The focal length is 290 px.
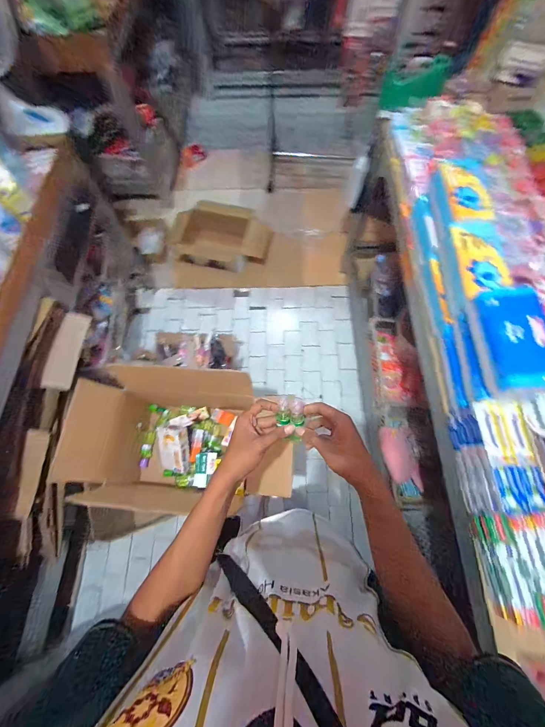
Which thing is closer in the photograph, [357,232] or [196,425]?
[196,425]

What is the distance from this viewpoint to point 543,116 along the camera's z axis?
34.61 inches

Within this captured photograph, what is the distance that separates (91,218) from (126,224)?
0.621 metres

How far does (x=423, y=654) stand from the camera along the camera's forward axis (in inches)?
12.20

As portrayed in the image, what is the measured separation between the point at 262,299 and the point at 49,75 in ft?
4.365

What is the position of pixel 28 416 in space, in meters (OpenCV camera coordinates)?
(-0.746, 0.163, 0.889)

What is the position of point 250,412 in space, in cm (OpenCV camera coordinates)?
(-3.5, 8.0, 46.8)

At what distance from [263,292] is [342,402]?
0.769 metres

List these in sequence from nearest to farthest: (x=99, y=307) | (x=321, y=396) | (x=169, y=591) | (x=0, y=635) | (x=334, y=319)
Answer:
(x=169, y=591)
(x=0, y=635)
(x=99, y=307)
(x=321, y=396)
(x=334, y=319)

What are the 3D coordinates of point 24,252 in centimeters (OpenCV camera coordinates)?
(-72.4, -32.5, 86.3)

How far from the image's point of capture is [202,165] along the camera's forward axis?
2.167 meters

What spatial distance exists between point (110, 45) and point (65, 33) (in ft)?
0.637

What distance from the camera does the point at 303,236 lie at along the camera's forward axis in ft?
6.063

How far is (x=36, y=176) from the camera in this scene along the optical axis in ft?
3.048

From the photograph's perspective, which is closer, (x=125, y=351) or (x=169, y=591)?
(x=169, y=591)

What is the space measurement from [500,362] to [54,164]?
4.516ft

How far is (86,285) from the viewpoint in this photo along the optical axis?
1.122 meters

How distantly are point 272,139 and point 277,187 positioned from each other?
283 mm

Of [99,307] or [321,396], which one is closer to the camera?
[99,307]

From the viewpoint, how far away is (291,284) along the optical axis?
6.528ft

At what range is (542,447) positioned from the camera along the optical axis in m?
0.541

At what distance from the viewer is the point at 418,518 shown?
1114 mm

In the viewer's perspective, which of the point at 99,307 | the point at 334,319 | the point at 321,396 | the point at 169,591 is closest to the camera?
the point at 169,591
